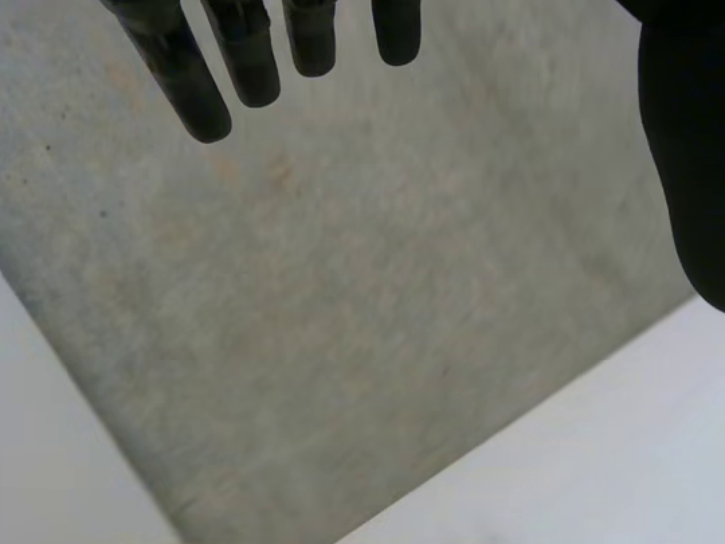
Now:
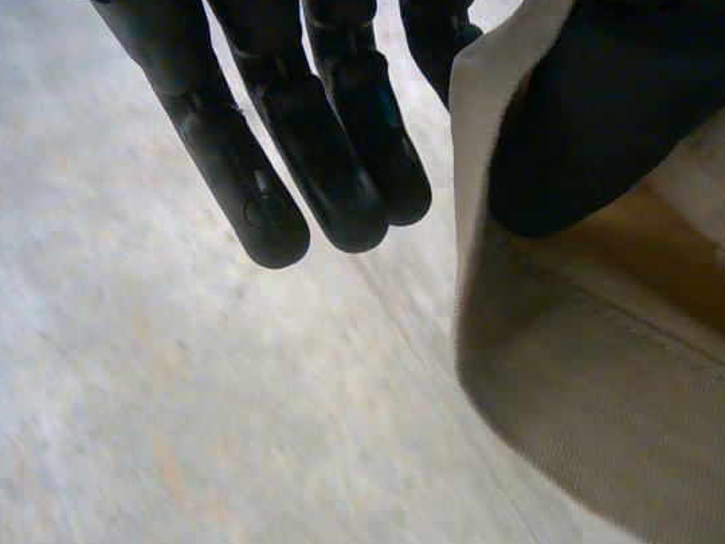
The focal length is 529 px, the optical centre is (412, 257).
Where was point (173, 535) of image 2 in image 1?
[130, 133]
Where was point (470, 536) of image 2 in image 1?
[437, 148]
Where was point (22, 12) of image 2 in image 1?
out of view
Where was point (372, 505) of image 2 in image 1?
[338, 114]
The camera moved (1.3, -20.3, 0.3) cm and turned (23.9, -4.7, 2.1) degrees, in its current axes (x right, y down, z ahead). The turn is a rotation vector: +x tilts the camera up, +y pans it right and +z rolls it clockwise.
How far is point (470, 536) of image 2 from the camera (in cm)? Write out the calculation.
Same point in image 1: (437, 148)
Lens distortion: small
Without the rotation = (437, 148) rotated by (-23.9, 4.7, -2.1) degrees = (482, 370)
Parallax in y = 370 - 536 = -166 px
Pixels from centre = 370 - 257 = 113 px
Depth = (focal length * move down - pixels from centre * move ahead) / parallax = (529 * (-20.3) - 113 * 0.3) / (-166) = (-10738.7 - 33.9) / (-166) = -10772.6 / (-166) = 64.9 cm
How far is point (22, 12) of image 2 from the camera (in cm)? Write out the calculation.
Same point in image 1: out of view, so can't triangulate
Depth ≈ 93.4 cm
